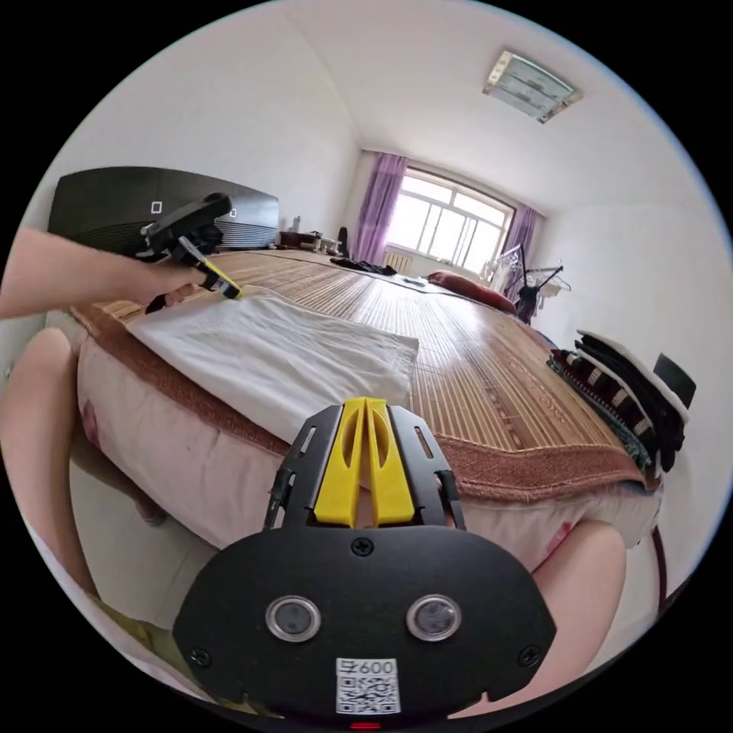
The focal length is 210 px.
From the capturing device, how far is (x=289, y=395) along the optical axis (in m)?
0.225

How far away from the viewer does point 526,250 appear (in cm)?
352.6

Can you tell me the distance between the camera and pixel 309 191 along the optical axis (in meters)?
2.608

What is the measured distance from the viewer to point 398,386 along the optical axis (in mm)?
277

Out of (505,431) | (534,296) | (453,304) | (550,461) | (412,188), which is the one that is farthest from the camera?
(412,188)

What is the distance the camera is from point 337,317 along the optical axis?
0.491 meters

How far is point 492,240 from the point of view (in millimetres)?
3898

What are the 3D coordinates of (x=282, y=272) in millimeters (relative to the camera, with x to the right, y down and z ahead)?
(-359, -444, 817)

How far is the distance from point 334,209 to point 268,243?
7.967 feet

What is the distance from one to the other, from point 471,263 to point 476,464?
5473mm

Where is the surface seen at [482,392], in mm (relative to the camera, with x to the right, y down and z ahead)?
(206, 28, 345)

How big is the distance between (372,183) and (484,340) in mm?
5184

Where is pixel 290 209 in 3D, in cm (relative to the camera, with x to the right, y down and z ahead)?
(-107.7, -237.9, 240.7)

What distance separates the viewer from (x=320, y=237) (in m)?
2.550

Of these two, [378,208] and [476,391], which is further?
[378,208]

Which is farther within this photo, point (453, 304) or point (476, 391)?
point (453, 304)

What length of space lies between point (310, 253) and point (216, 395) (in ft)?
7.834

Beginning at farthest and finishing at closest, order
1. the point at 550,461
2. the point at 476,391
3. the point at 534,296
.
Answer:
the point at 534,296 → the point at 476,391 → the point at 550,461

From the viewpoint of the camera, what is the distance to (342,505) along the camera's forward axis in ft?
0.202

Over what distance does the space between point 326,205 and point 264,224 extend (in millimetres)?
2056

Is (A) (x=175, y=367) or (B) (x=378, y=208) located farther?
(B) (x=378, y=208)

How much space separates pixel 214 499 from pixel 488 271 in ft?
17.565

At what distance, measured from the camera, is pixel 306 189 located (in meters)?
2.516
